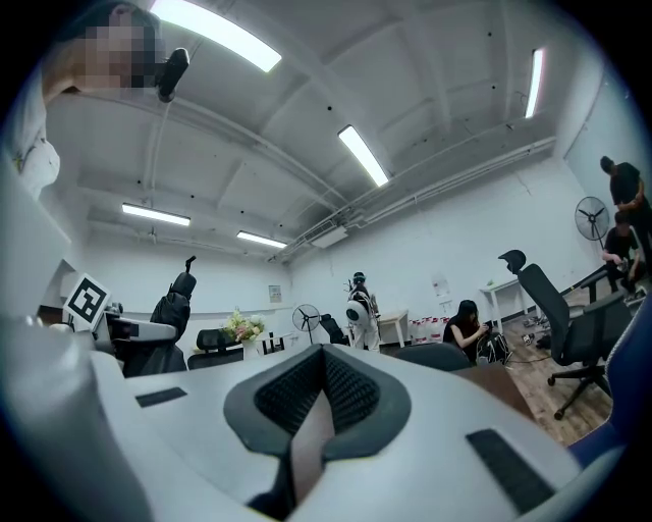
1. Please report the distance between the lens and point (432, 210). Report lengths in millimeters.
2640 millimeters.
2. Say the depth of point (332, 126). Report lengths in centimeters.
Depth: 183.7 centimeters.
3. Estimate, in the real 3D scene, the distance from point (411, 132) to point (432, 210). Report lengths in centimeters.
154.0 centimeters or so.
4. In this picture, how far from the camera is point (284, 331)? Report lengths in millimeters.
The depth is 4286 millimeters.
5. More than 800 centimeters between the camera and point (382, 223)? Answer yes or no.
No
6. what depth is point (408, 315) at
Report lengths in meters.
I'd say 2.686 meters.
